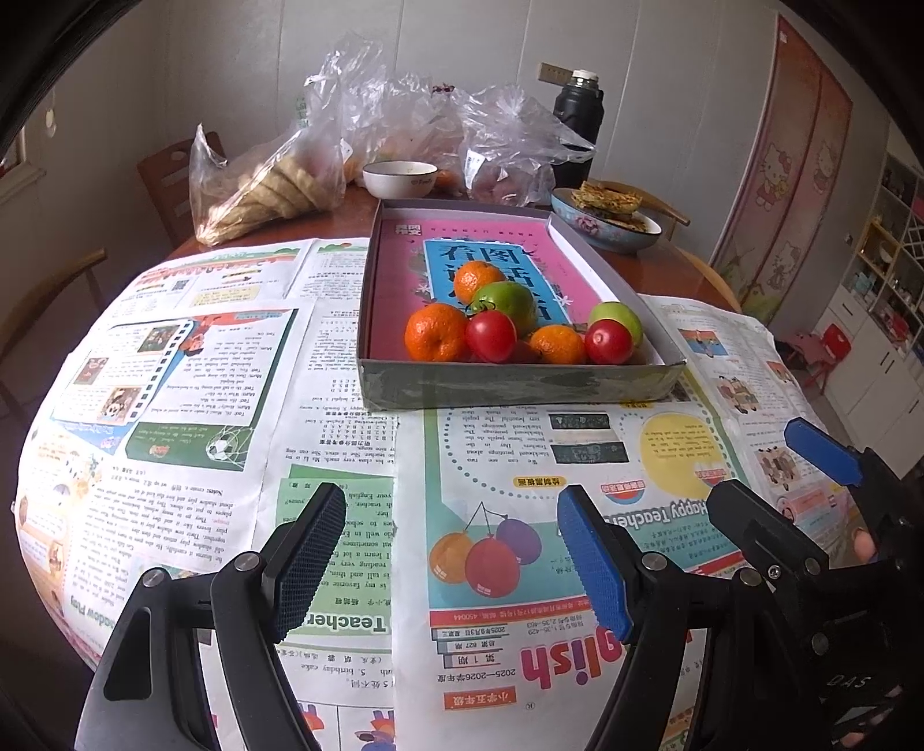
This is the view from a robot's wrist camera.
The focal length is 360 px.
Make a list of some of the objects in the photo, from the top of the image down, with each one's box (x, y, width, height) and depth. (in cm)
clear plastic bag: [189, 77, 156, 169]; 38.1 cm
clear plastic bag: [459, 84, 136, 122]; 42.3 cm
white bowl: [363, 161, 75, 38]; 42.5 cm
wooden chair: [588, 180, 154, 134]; 104.8 cm
blue ceramic bowl: [552, 188, 110, 67]; 42.6 cm
gray cardboard box: [357, 200, 329, 211]; 19.6 cm
orange tangerine: [453, 261, 53, 44]; 25.8 cm
newspaper: [392, 298, 459, 453]; 13.1 cm
orange tangerine: [404, 302, 65, 60]; 19.9 cm
red tomato: [465, 310, 52, 53]; 18.6 cm
red tomato: [585, 319, 49, 46]; 20.1 cm
orange tangerine: [528, 324, 58, 41]; 21.5 cm

